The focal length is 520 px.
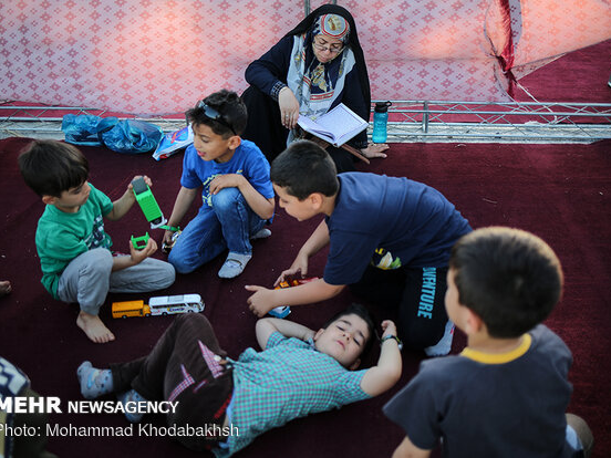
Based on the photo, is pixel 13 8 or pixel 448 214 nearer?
pixel 448 214

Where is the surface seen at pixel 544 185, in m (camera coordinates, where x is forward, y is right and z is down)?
(3.25, 1.49, -0.27)

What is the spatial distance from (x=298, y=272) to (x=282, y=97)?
1073 mm

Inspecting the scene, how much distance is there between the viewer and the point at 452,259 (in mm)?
1293

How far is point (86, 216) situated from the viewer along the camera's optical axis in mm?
2254

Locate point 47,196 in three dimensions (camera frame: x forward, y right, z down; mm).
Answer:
(2102, -1027, -130)

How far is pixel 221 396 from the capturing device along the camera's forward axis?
171cm

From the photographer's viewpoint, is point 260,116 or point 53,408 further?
point 260,116

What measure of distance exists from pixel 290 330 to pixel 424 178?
162 centimetres

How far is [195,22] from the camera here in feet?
11.6

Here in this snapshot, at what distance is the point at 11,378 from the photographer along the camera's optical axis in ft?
4.58

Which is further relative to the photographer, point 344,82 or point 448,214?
point 344,82

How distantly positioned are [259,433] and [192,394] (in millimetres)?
297

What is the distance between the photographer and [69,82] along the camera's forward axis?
12.2ft

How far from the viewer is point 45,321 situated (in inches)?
94.6

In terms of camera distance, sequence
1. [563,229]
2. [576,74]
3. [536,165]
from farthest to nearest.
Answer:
1. [576,74]
2. [536,165]
3. [563,229]

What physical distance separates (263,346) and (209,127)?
1000mm

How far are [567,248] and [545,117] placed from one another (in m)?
1.73

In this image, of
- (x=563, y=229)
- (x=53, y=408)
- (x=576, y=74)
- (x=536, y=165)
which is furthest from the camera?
(x=576, y=74)

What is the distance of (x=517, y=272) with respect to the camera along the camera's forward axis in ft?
3.85

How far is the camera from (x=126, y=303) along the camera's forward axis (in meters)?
2.39

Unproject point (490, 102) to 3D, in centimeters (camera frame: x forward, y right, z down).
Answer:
(359, 128, -87)

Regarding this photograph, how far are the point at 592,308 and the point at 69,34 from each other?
3.57 m
